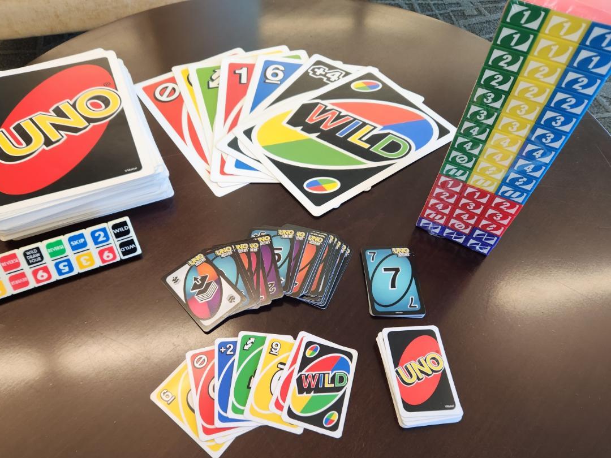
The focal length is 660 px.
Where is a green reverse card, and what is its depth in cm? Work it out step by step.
Location: (245, 369)
Edges: (235, 414), (253, 332)
Size in pixels = √((253 - 235)² + (414 - 332)²) = 84 px
Real size ≈ 7.6 cm
Distance from the camera = focal length × real size / size in pixels = 660 × 7.6 / 84 = 59.7 cm
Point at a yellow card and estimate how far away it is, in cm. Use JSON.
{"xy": [182, 408], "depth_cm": 58.4}
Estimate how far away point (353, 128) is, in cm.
77.6
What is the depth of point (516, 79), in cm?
53.8
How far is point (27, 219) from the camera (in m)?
0.664
